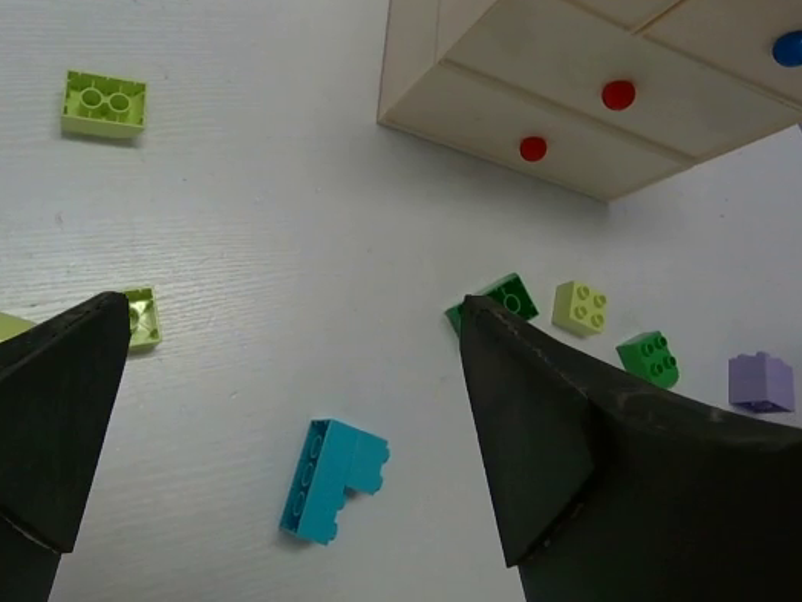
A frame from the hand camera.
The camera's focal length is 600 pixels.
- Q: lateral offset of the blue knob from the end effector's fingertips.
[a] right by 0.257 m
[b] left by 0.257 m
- [a] right by 0.257 m
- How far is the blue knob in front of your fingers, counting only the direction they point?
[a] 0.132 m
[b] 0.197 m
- [b] 0.197 m
